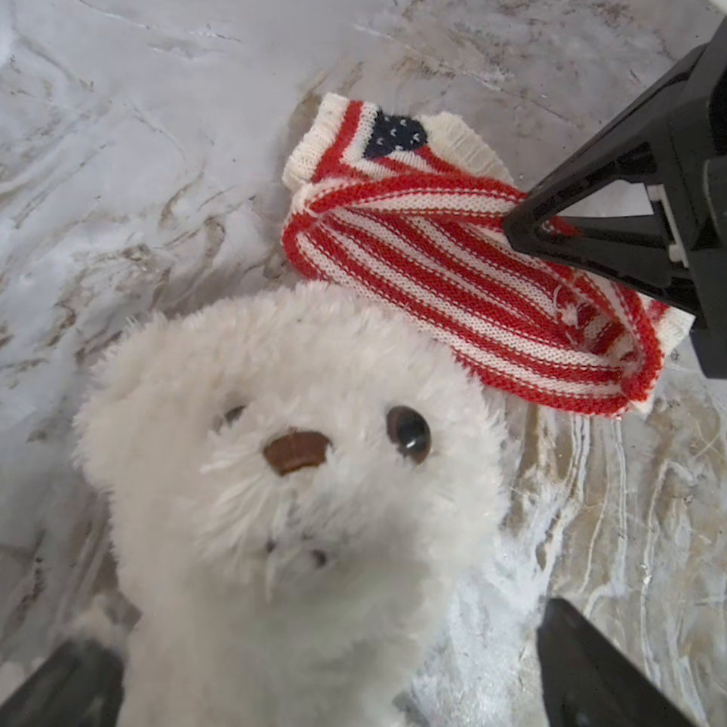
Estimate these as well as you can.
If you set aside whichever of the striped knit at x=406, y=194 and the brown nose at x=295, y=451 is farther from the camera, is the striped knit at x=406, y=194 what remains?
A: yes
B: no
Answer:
B
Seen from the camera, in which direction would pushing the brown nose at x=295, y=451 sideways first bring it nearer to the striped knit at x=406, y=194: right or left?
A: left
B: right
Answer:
B
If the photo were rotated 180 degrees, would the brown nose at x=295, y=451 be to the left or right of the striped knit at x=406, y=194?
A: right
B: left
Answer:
A
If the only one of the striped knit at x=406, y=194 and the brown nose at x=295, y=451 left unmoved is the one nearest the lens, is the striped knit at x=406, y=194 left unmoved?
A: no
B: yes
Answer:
A
